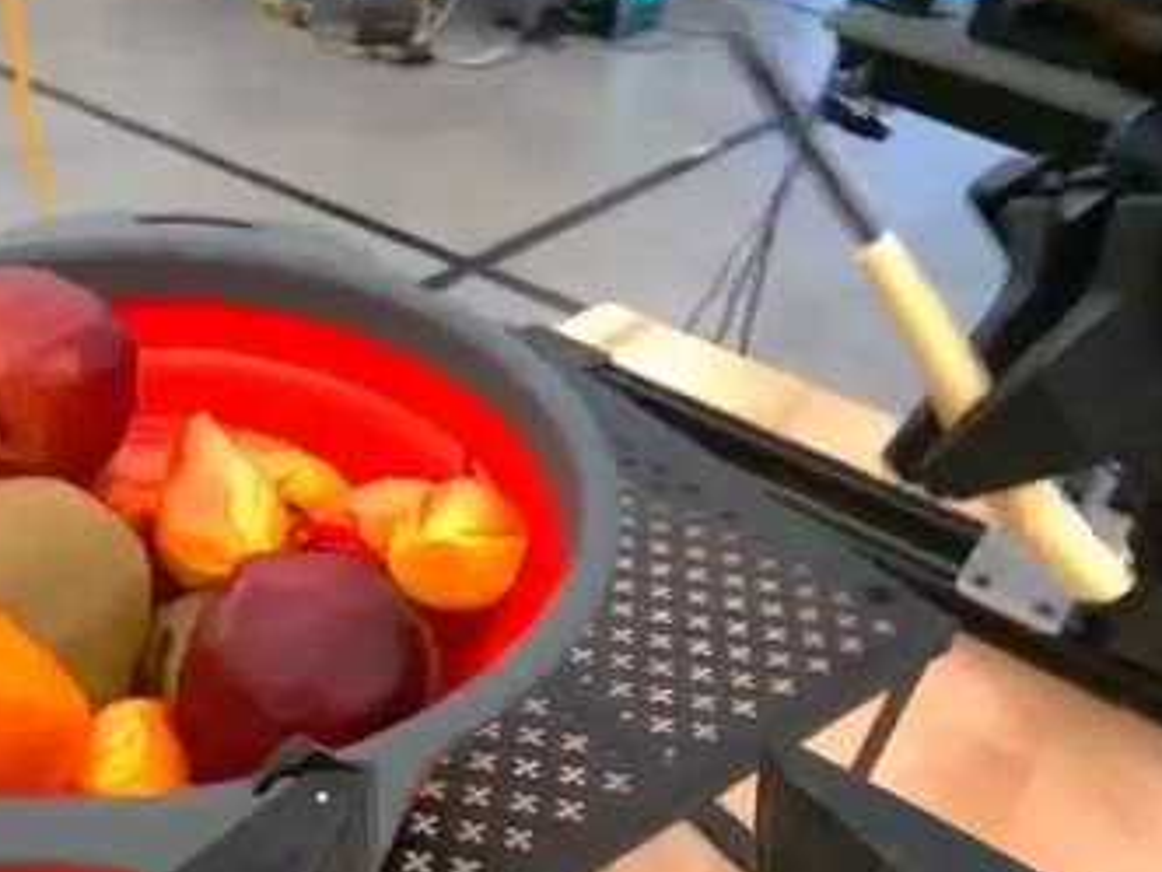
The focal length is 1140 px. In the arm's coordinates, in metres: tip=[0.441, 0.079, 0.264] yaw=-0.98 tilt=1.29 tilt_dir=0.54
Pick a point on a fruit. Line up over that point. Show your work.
Fruit: pixel (47, 572)
Where the gripper would land: below the image
Offset right in the image ≈ -0.079 m
Offset up in the image ≈ 0.093 m
Image right, in the arm's axes = (cos(yaw), sin(yaw)) = (cos(-0.98), sin(-0.98)) = (0.557, -0.830)
Image up, in the arm's axes = (-sin(yaw), cos(yaw)) = (0.830, 0.557)
Move = offset right × image right + offset up × image up = -0.079 × (0.557, -0.830) + 0.093 × (0.830, 0.557) = (0.033, 0.117) m
New position = tip + move = (0.441, 0.079) + (0.033, 0.117) = (0.474, 0.196) m
Length of the move = √(0.033² + 0.117²) = 0.122 m
Lined up already (within 0.02 m)? 0.122 ≥ 0.02, so no
